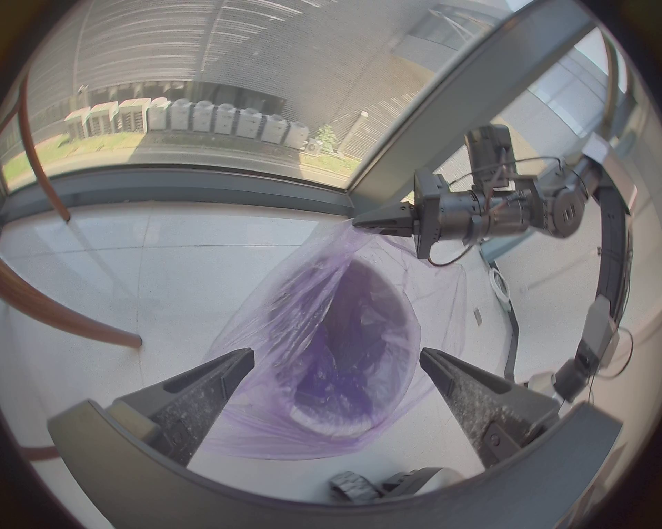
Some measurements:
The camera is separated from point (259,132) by 0.388 m.
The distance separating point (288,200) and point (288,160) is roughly 0.125 m.
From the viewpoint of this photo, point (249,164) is 0.449 m away.
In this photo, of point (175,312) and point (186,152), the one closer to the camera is point (175,312).
